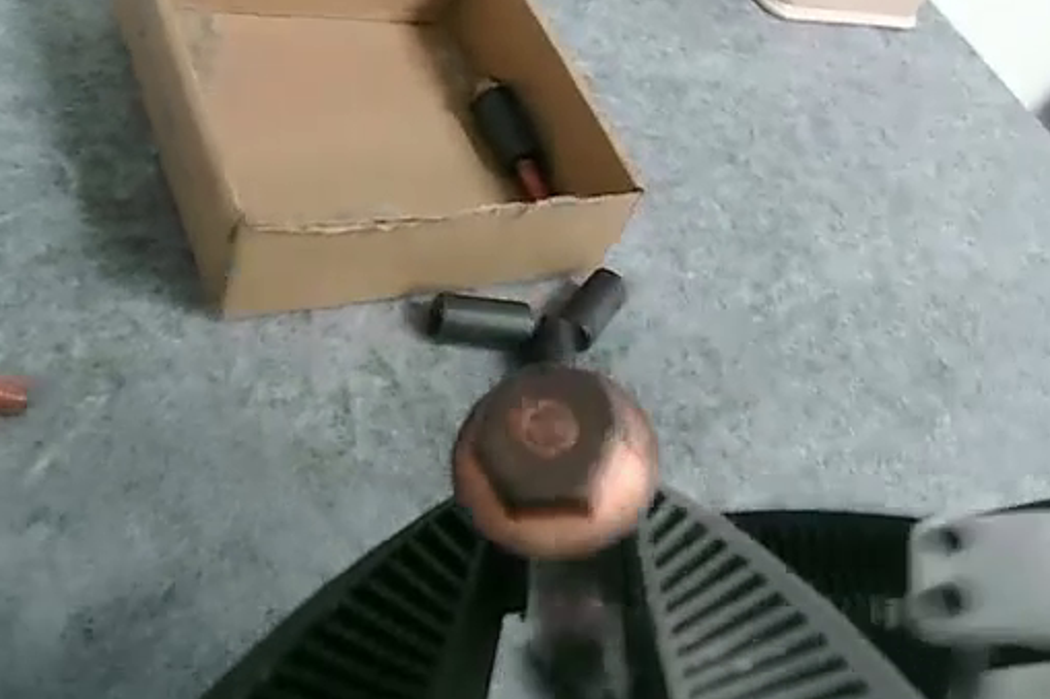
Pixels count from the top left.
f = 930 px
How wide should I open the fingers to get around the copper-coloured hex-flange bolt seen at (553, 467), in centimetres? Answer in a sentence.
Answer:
A gripper closing on the copper-coloured hex-flange bolt seen at (553, 467) needs an opening of about 2.4 cm.
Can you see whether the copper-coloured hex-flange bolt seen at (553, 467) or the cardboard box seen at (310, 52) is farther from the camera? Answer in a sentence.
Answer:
From the camera's viewpoint, the farther of the copper-coloured hex-flange bolt seen at (553, 467) and the cardboard box seen at (310, 52) is the cardboard box.
